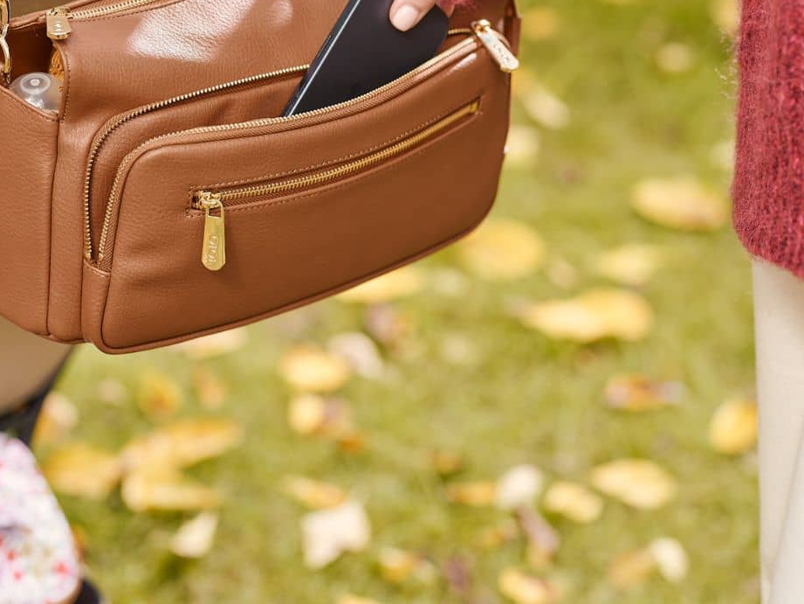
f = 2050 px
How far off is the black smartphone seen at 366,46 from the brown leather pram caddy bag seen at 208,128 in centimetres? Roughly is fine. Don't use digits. eleven centimetres
